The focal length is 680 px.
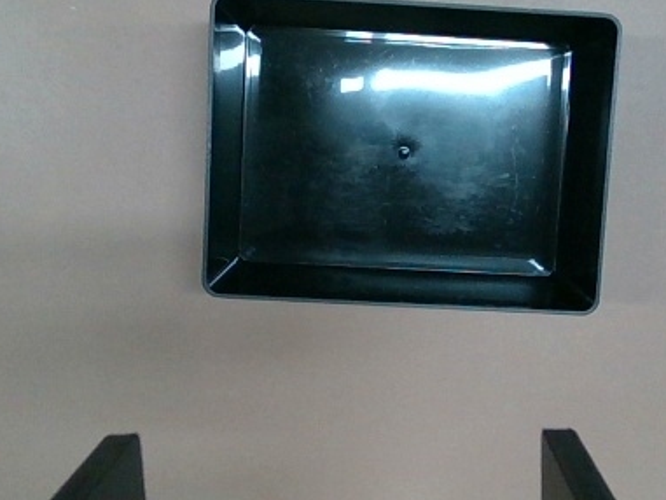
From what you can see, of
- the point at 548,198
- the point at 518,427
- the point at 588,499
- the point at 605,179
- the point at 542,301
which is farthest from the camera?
the point at 518,427

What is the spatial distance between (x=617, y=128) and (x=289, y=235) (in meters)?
0.329

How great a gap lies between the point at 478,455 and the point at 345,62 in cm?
40.5

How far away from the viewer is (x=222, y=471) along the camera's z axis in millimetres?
697

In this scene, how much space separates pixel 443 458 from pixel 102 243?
393mm

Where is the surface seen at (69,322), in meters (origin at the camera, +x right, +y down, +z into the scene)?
(-0.254, 0.069, 0.682)

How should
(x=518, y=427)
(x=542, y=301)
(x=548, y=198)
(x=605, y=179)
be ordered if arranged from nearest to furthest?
(x=605, y=179), (x=542, y=301), (x=548, y=198), (x=518, y=427)

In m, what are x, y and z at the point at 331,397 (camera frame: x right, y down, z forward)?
(0.000, 0.143, 0.678)

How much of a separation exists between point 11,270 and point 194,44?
280 mm

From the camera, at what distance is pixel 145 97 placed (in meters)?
0.640

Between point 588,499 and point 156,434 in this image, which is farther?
point 156,434

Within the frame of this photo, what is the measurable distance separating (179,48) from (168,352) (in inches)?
11.48

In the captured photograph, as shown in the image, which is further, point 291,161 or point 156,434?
point 156,434

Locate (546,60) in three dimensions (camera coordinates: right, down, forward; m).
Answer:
(0.199, -0.177, 0.607)

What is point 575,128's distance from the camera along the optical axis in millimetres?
598

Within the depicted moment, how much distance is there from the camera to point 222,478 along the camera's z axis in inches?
27.50

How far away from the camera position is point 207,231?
1.902ft

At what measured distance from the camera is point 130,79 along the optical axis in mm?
638

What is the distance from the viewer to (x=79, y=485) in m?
0.133

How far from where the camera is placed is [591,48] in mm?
557

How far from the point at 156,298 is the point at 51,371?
12.8cm

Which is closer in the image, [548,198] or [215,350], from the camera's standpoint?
[548,198]

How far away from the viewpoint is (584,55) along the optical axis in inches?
22.50
